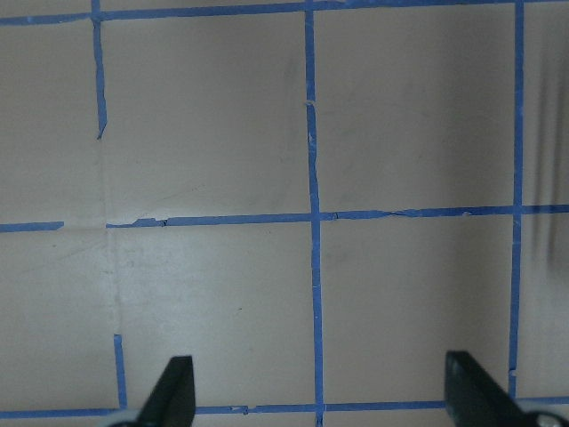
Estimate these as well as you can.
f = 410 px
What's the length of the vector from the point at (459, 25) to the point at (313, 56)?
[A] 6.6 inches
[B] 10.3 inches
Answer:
[A] 6.6 inches
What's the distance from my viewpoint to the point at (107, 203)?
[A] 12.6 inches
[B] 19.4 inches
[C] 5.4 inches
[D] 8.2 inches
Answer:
[B] 19.4 inches
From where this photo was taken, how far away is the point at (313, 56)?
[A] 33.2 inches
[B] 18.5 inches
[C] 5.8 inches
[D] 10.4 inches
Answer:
[B] 18.5 inches
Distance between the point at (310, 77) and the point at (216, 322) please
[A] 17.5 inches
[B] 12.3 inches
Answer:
[B] 12.3 inches
